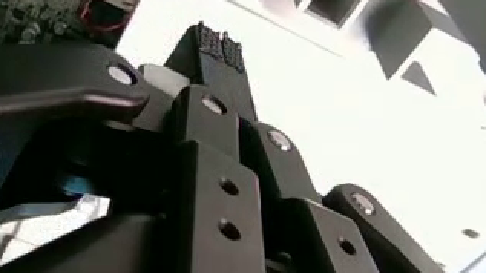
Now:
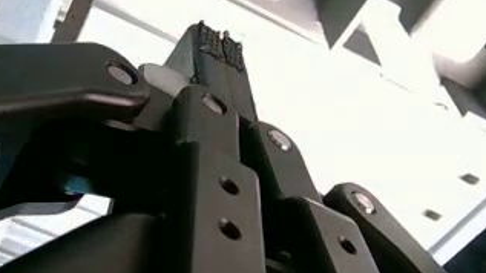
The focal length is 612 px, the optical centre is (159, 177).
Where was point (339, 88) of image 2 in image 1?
[388, 113]
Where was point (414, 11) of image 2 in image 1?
out of view
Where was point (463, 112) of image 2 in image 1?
out of view
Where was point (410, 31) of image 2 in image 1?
out of view
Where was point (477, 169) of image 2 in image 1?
out of view
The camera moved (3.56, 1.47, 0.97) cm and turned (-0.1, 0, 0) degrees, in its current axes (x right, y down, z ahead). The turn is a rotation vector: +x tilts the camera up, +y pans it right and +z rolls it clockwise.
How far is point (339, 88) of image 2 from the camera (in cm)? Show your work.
Match in image 1: (388, 113)
Lens distortion: small
Without the rotation = (388, 113) rotated by (0.1, 0, 0) degrees = (388, 112)
Shift in x = 388 - 339 = 49 px
Pixels from centre = 388 - 159 = 229 px
Depth = (focal length * move right - pixels from centre * move ahead) / shift = (612 * 3.56 - 229 * 0.97) / 49 = (2178.72 - 222.13) / 49 = 1956.59 / 49 = 39.9 cm
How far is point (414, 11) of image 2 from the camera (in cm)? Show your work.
Match in image 1: out of view, so can't triangulate
Estimated depth: about 22.0 cm
